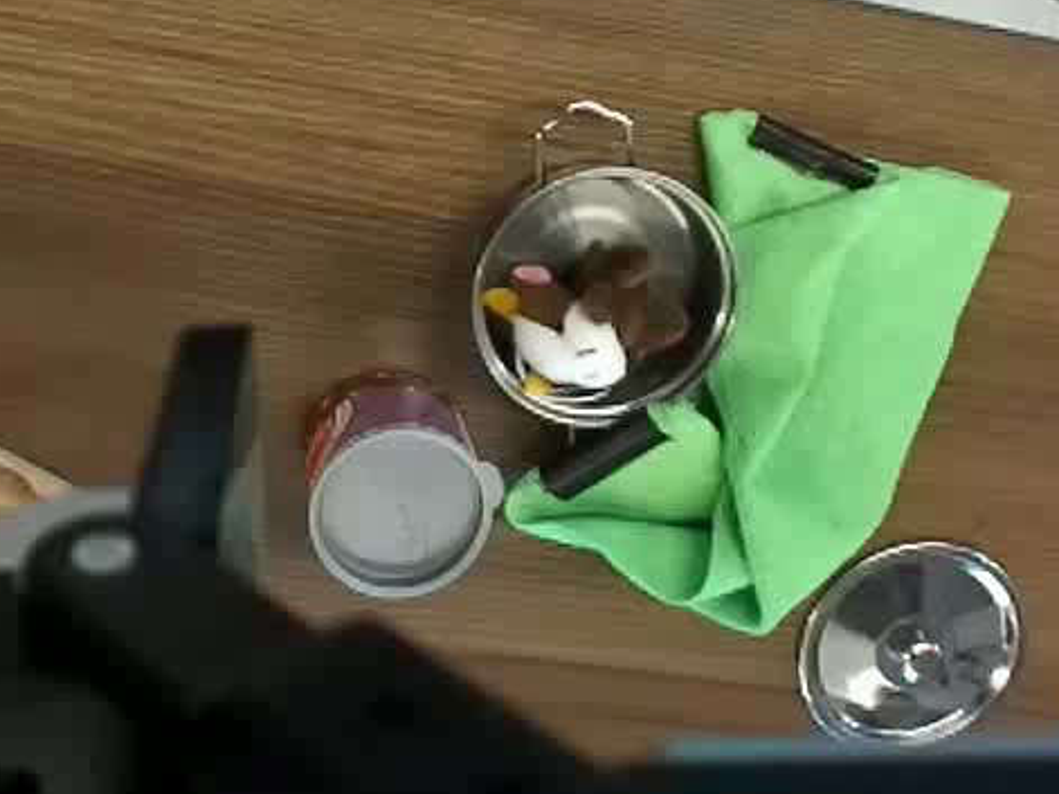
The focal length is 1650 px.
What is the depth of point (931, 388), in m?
0.650
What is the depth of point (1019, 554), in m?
0.680
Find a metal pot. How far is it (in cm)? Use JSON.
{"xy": [608, 212], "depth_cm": 61.5}
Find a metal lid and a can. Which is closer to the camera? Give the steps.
Metal lid: at (911, 642), depth ≈ 68.1 cm
Can: at (405, 502), depth ≈ 60.1 cm
Depths: 60.1 < 68.1
Closer: can
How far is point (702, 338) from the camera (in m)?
0.615
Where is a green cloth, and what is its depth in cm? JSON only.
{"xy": [848, 334], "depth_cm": 64.0}
